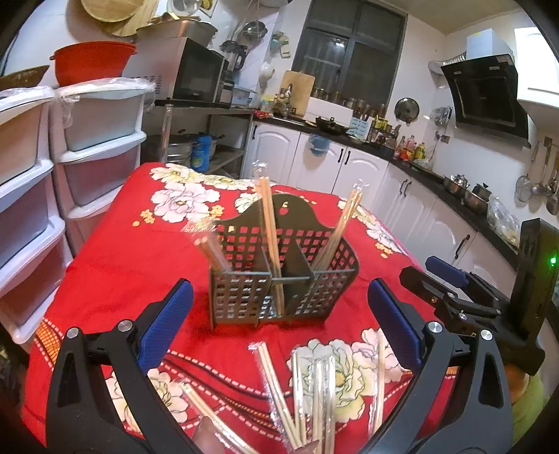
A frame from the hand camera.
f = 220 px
What's the z-distance of point 161,354 from the camera (mm)? A rough figure will do. Tell me briefly.
Somewhere near 67 millimetres.
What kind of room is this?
A kitchen
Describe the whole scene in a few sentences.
A dark rack with a curved back edge stands on a table with a bright floral covering, holding several wooden chopsticks or sticks, with more sticks lying in front of it. Black robotic gripper parts reach in from the bottom and right edges. Behind are a dark counter with white cabinets, a range hood, pots and pans, and stacked plastic drawers on the left.
How far into the scene is point 369,176, counting from the camera (mm)? A rough figure will do. Tell me briefly.
Looks like 1737 millimetres.
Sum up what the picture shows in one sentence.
Black robotic grippers are positioned around a dark holder and loose chopstick-like sticks on a red flowered cloth in a kitchen.
Along the viewing direction, how far away is the scalloped back panel located at 298,216 (mm)? A rough figure will do. Tell me briefly.
It's 270 millimetres away.
Point 219,109 is further than point 207,99 by how much (mm)? A rough figure will do. Tell me briefly.
Close to 148 millimetres.
